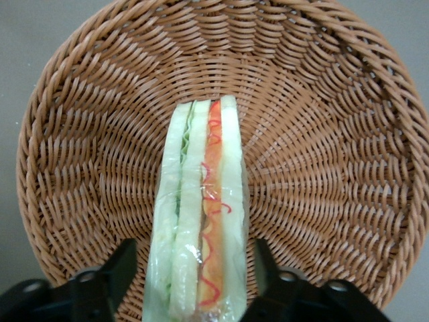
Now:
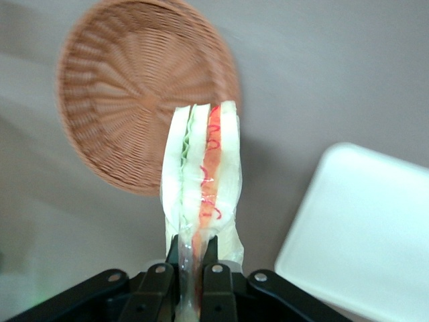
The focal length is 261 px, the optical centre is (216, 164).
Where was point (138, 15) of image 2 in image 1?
[272, 34]
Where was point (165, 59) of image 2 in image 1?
[275, 126]
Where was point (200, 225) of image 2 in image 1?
moved
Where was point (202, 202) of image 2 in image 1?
moved
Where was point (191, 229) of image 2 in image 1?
moved
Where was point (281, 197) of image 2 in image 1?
out of view
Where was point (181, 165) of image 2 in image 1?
moved
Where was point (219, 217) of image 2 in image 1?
moved
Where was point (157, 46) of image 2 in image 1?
[270, 98]
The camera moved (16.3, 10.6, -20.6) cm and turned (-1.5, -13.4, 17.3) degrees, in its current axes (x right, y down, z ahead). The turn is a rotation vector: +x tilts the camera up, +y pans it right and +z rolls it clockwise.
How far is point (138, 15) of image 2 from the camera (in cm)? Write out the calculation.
Match in image 1: (272, 34)
Lens distortion: small
With the camera's turn undone = (272, 34) rotated by (1.5, 13.4, -17.3) degrees = (293, -4)
Disparity in x = 293 - 138 = 155 px
Pixels from centre = 293 - 216 = 77 px
Depth = (focal length * move right - pixels from centre * move ahead) / disparity = (261 * 16.3 - 77 * (-20.6)) / 155 = (4254.3 - (-1586.2)) / 155 = 5840.5 / 155 = 37.7 cm
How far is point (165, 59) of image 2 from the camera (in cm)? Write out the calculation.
Match in image 1: (275, 126)
Lens distortion: small
With the camera's turn undone = (275, 126) rotated by (1.5, 13.4, -17.3) degrees = (327, 89)
Disparity in x = 327 - 165 = 162 px
Pixels from centre = 327 - 216 = 111 px
Depth = (focal length * move right - pixels from centre * move ahead) / disparity = (261 * 16.3 - 111 * (-20.6)) / 162 = (4254.3 - (-2286.6)) / 162 = 6540.9 / 162 = 40.4 cm
